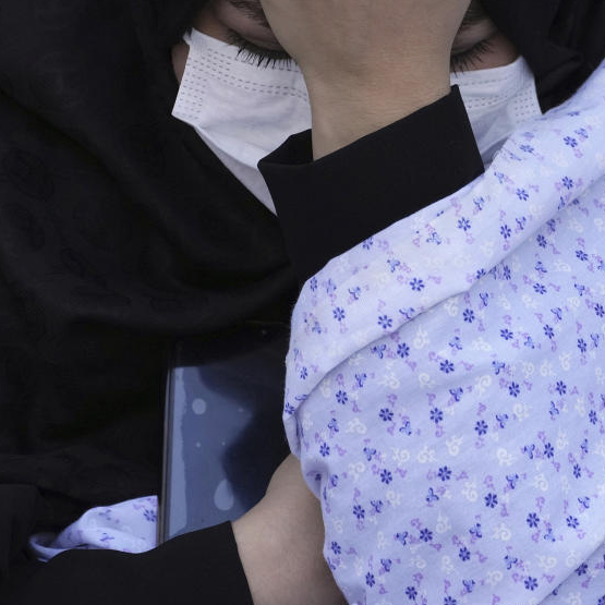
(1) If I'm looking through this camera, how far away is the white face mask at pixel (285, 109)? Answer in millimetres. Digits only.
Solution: 943
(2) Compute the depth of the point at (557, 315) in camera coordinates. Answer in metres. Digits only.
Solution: 0.840
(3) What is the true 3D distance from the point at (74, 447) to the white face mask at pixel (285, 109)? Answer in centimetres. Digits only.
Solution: 14.6
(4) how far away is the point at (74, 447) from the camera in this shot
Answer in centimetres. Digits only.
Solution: 96.2
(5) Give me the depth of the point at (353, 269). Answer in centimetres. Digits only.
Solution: 82.7
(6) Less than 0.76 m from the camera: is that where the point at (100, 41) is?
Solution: nope
